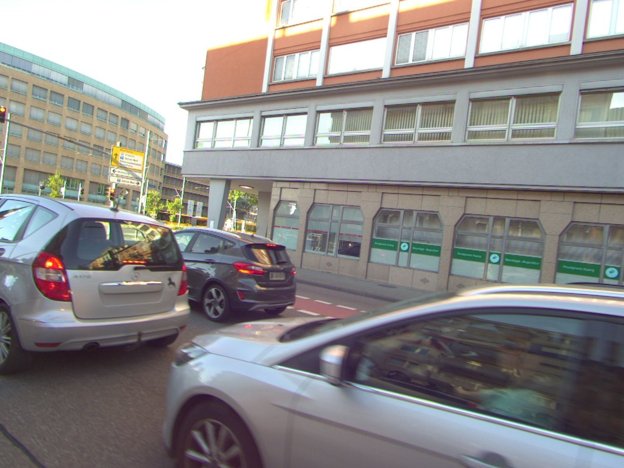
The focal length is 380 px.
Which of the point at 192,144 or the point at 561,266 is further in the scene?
the point at 192,144

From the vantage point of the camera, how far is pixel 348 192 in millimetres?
17169

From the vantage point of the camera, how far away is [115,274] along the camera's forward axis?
12.0 feet

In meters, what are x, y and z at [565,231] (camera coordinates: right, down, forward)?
(8.45, -0.08, 12.67)

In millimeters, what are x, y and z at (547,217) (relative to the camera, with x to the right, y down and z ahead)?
(7977, -550, 12911)

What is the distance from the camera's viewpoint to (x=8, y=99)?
216ft

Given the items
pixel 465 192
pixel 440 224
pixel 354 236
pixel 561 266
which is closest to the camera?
pixel 561 266

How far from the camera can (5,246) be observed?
12.0ft

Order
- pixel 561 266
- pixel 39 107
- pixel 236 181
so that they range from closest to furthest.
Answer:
1. pixel 561 266
2. pixel 236 181
3. pixel 39 107

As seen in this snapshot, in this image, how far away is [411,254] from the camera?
611 inches

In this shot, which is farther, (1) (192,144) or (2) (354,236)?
(1) (192,144)

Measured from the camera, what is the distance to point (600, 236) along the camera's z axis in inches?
496

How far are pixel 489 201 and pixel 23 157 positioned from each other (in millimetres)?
78404

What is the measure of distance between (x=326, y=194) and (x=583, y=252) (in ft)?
33.1

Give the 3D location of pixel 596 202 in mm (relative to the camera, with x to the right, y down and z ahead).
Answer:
(9131, -978, 12213)

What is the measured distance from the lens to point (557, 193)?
12.8 m

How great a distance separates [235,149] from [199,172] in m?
2.93

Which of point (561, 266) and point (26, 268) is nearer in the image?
point (26, 268)

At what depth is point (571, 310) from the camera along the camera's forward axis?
1405 mm

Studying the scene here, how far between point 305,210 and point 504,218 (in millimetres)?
8594

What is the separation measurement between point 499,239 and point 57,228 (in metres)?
14.2

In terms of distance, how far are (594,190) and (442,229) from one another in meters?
4.91

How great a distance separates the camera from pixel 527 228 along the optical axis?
13.8m
